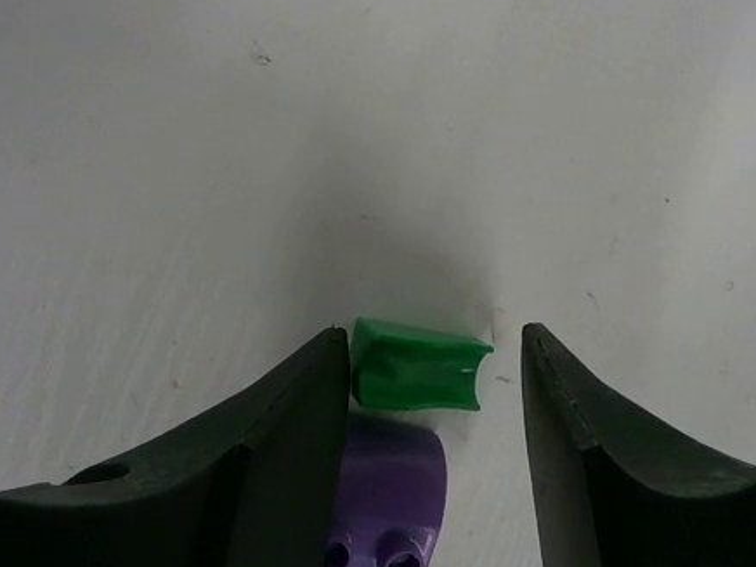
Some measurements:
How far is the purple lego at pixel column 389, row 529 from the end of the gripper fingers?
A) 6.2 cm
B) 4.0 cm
B)
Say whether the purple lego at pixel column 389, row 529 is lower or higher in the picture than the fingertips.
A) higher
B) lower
B)
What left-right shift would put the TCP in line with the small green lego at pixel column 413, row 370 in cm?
0.5 cm to the left
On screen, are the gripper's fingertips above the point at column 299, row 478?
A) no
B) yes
B)
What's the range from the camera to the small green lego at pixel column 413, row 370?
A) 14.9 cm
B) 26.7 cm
A)
